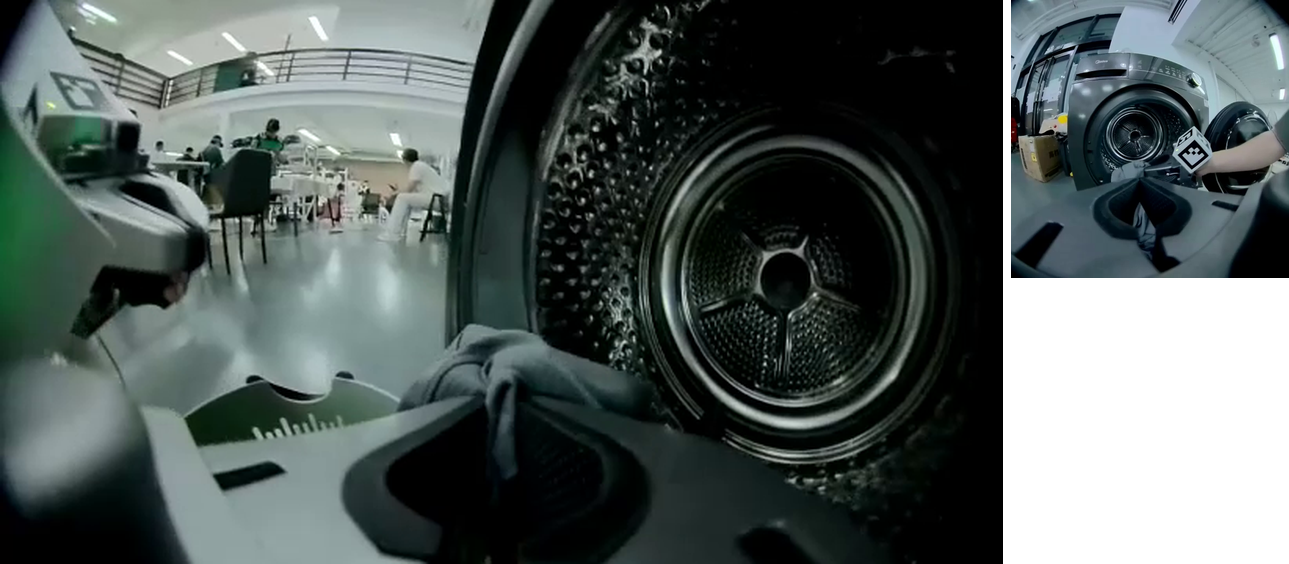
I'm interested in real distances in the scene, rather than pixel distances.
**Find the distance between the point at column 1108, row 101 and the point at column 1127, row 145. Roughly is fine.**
The distance separating the point at column 1108, row 101 and the point at column 1127, row 145 is roughly 54 centimetres.

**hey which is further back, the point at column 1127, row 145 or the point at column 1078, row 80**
Of the two, the point at column 1127, row 145 and the point at column 1078, row 80, the farther is the point at column 1127, row 145.

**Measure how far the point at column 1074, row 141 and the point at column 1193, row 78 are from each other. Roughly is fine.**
The 3D distance between the point at column 1074, row 141 and the point at column 1193, row 78 comes to 51 centimetres.

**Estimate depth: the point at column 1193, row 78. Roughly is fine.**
In this image, the depth of the point at column 1193, row 78 is roughly 29 centimetres.

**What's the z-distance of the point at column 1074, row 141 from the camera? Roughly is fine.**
The camera is separated from the point at column 1074, row 141 by 20 centimetres.

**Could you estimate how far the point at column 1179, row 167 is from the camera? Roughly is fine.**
The distance between the lens and the point at column 1179, row 167 is 19 centimetres.

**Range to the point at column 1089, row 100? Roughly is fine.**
In camera coordinates, the point at column 1089, row 100 has a depth of 20 centimetres.

